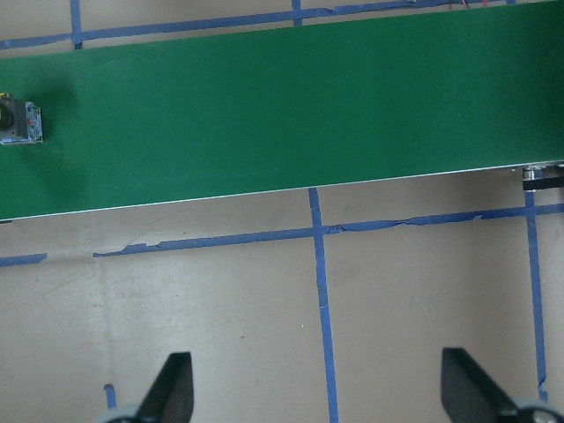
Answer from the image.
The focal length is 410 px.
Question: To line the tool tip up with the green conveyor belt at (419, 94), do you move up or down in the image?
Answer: Up.

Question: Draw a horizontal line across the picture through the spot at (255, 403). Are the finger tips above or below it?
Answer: Above.

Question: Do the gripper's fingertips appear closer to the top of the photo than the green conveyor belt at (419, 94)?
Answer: No.

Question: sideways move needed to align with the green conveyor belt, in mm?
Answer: 114 millimetres right.

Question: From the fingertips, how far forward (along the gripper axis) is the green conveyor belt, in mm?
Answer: About 238 millimetres.

